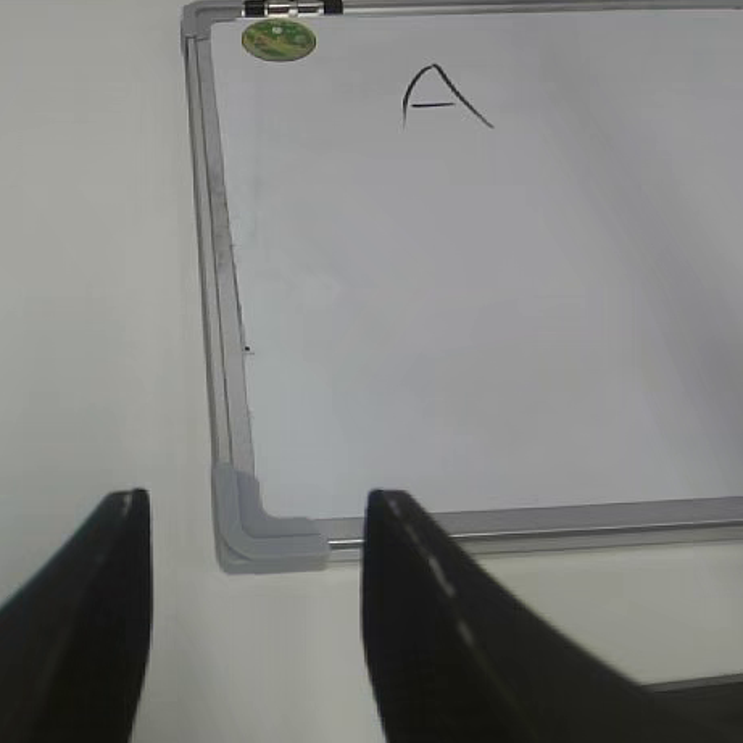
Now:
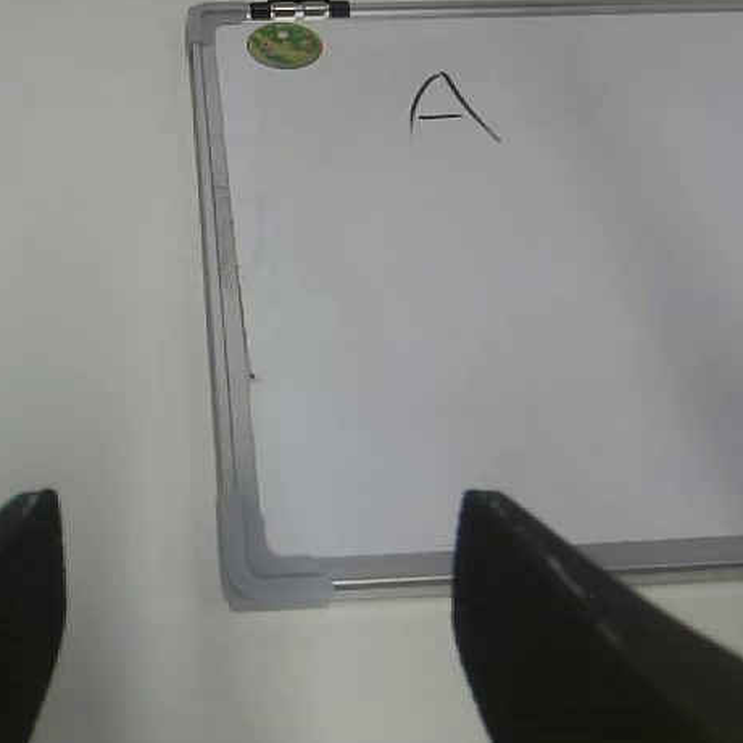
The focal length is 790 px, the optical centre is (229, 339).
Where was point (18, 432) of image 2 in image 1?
[14, 403]
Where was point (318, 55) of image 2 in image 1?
[311, 49]
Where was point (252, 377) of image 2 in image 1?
[247, 350]
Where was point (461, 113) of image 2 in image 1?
[453, 102]
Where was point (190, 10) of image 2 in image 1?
[186, 8]
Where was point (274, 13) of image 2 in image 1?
[268, 10]
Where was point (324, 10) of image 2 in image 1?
[318, 7]
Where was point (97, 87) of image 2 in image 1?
[95, 80]
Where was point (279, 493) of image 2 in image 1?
[274, 460]
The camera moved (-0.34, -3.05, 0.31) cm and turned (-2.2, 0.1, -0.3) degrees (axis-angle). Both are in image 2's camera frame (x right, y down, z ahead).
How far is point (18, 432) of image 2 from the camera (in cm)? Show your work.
Match in image 1: (14, 403)
Lens distortion: small
With the camera's turn undone = (14, 403) rotated by (2.2, -0.1, 0.3) degrees = (13, 371)
Shift in y = 371 − 432 = -61 px
Pixels from centre = 371 − 339 = 32 px
Depth = (focal length × move down − pixels from centre × move ahead) / shift = (790 × (-3.05) − 32 × 0.31) / (-61) = (-2409.5 − 9.92) / (-61) = -2419.42 / (-61) = 39.7 cm
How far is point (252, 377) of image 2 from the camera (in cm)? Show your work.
Match in image 1: (247, 350)
Lens distortion: small
With the camera's turn undone = (247, 350) rotated by (2.2, -0.1, 0.3) degrees = (246, 320)
Shift in y = 320 − 377 = -57 px
Pixels from centre = 320 − 339 = -19 px
Depth = (focal length × move down − pixels from centre × move ahead) / shift = (790 × (-3.05) − (-19) × 0.31) / (-57) = (-2409.5 − (-5.89)) / (-57) = -2403.61 / (-57) = 42.2 cm
